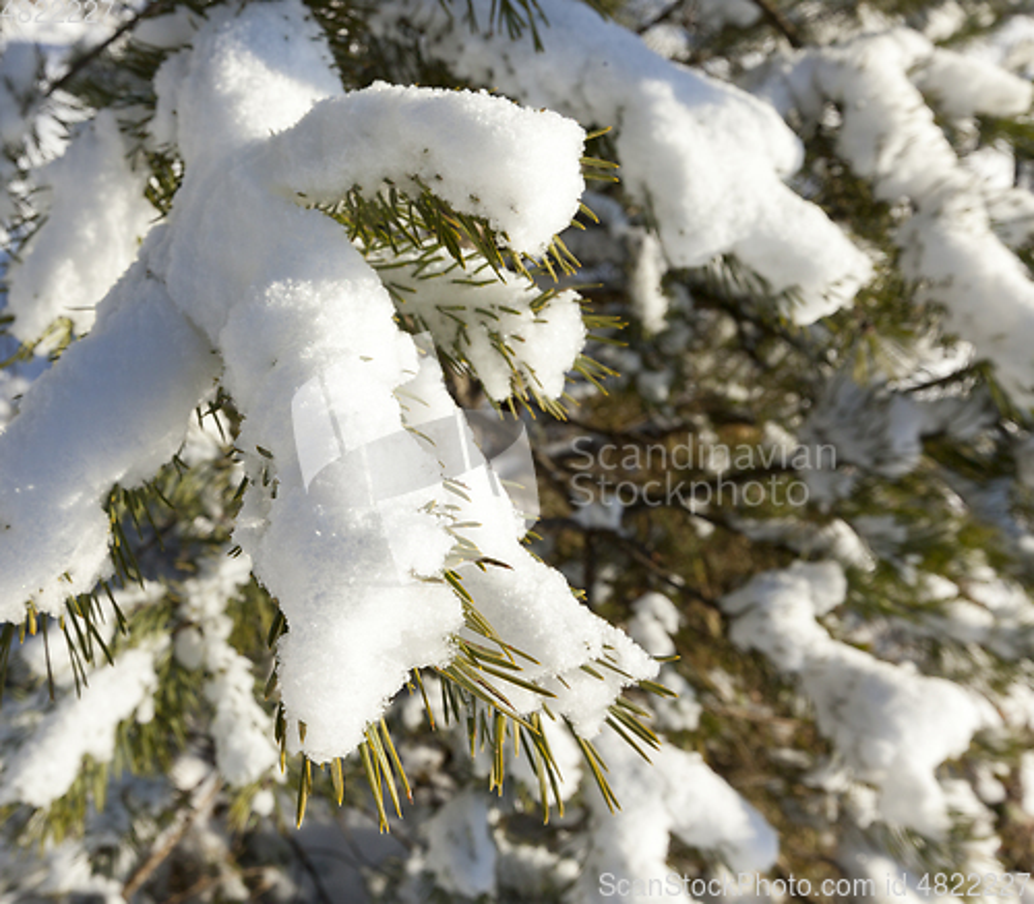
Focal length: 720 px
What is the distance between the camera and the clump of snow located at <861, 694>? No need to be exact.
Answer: 62 centimeters
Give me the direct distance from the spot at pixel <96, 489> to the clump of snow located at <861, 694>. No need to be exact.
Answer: 61 centimeters
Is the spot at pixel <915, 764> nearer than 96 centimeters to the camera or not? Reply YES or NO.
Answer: YES
